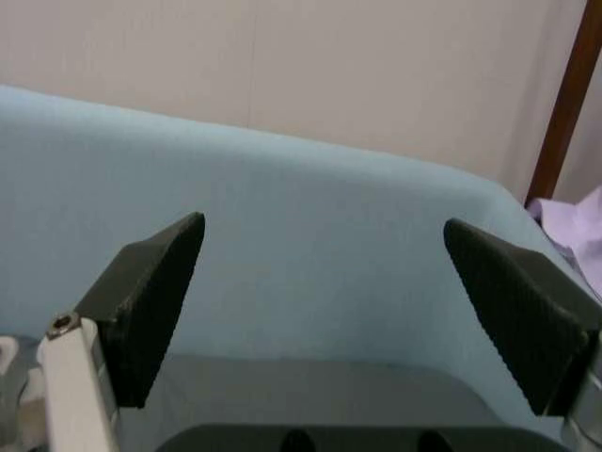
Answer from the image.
(1) Distance of the spot at (x=281, y=389) from the lens (millimetres)?
Solution: 561 mm
(2) Distance of the spot at (x=215, y=253) from the lens (millimetres)?
Solution: 576 mm
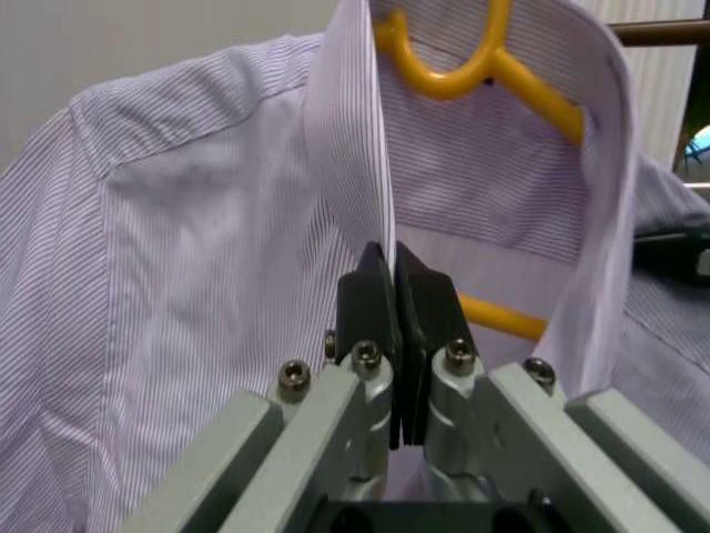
(3) Distance of the spot at (x=626, y=143) from the lens (millimetres)?
Solution: 151 mm
(4) Distance of the spot at (x=224, y=36) from the lens (millimetres)?
Solution: 546 mm
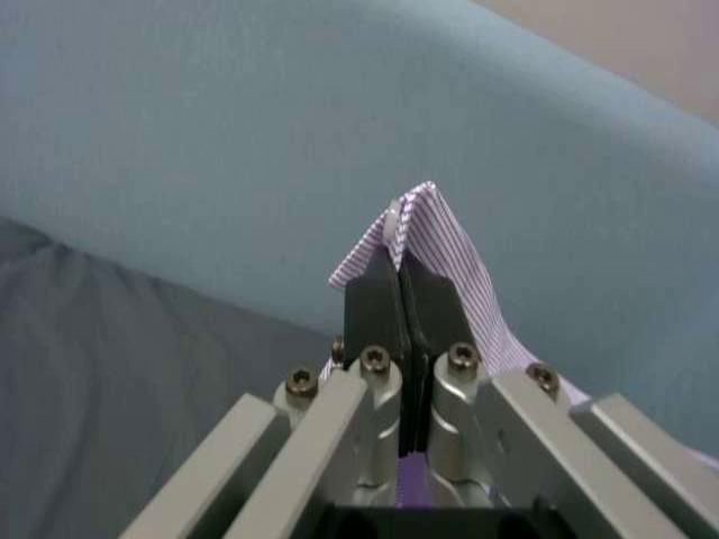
(5) Distance of the spot at (x=170, y=417) from the lens (millimetres)?
Solution: 335 mm
(6) Distance of the spot at (x=672, y=78) from the lens (millimetres)?
Solution: 507 mm
